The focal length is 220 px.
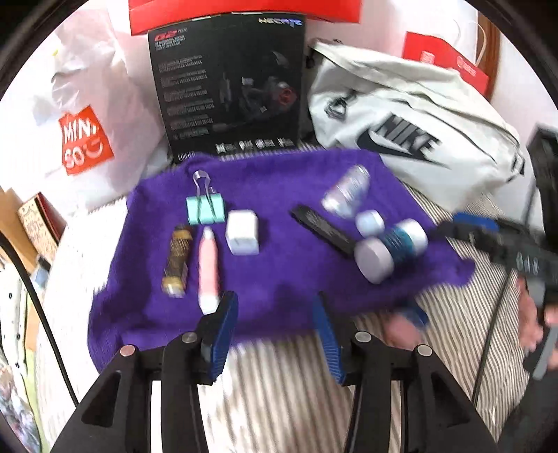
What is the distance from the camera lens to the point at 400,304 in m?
0.16

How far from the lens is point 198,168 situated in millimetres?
244

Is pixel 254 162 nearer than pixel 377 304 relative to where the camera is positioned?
No

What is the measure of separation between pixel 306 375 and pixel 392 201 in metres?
0.22

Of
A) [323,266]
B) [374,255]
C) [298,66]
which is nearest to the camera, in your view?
[374,255]

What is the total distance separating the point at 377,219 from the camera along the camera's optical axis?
8.12 inches

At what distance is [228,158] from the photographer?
12.67 inches

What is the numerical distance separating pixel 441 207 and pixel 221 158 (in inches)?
14.29

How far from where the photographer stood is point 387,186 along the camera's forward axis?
0.24 meters

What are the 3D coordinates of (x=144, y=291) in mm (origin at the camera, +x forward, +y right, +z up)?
(174, -126, -47)

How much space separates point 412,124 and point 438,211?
136mm

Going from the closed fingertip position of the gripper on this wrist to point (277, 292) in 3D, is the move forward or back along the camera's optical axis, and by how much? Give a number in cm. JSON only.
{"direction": "forward", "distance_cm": 5.3}

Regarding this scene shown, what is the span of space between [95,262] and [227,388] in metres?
0.22

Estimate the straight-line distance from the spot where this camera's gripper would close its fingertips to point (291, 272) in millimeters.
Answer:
66

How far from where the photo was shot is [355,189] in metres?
0.23

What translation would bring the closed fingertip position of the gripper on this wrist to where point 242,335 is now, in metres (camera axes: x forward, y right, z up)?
(0.005, -0.023, -0.029)

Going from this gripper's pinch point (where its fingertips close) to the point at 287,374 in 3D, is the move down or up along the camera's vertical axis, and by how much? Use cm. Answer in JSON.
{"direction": "down", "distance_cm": 6.8}

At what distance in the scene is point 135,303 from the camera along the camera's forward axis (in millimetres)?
159

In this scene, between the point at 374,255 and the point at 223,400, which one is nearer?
the point at 223,400

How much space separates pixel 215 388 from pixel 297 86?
1.196ft

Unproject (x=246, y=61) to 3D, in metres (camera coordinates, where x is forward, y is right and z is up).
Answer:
(0.205, -0.039, 0.236)

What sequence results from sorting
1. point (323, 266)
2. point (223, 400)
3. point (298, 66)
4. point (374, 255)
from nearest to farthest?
point (223, 400)
point (374, 255)
point (323, 266)
point (298, 66)

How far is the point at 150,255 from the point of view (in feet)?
0.66

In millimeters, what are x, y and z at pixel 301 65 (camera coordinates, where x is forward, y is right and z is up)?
(220, 36, 245)

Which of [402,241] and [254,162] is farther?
[254,162]

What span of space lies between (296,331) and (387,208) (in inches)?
7.48

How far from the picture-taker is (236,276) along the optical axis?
0.628 feet
